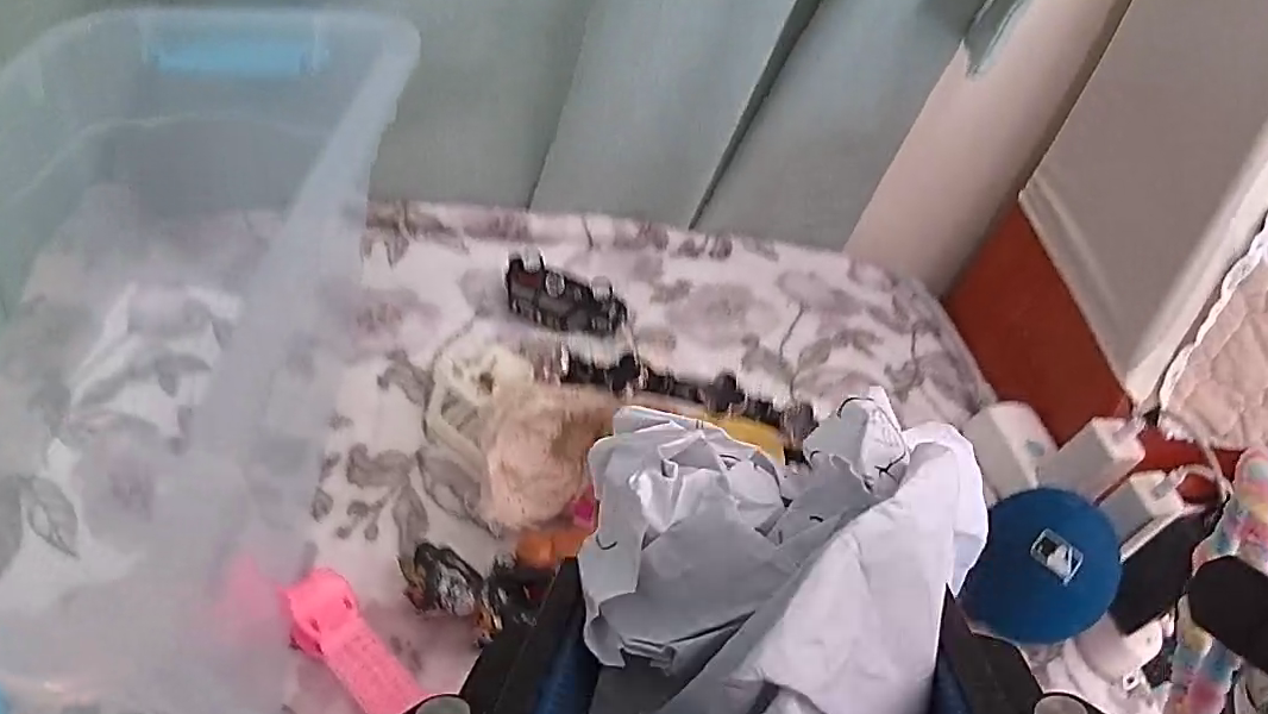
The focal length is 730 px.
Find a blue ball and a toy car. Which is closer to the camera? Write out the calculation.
Blue ball: at (1046, 571), depth ≈ 31.8 cm
Toy car: at (551, 298), depth ≈ 37.0 cm
Depths: 31.8 < 37.0
Closer to the camera: blue ball
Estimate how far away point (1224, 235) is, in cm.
34.5
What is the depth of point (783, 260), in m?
0.51
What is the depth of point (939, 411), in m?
0.45
